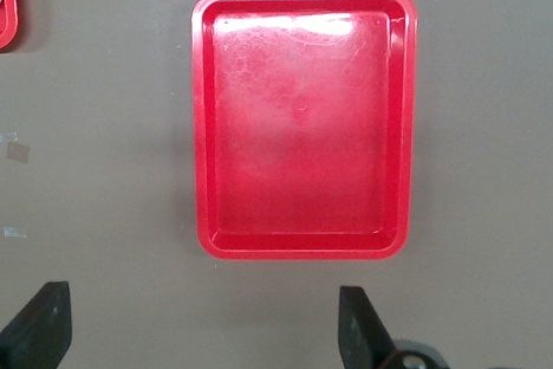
**Question:** Determine whether the red tray @ (305, 70) is within 100 cm of the end-effector fingertips.
**Answer:** Yes.

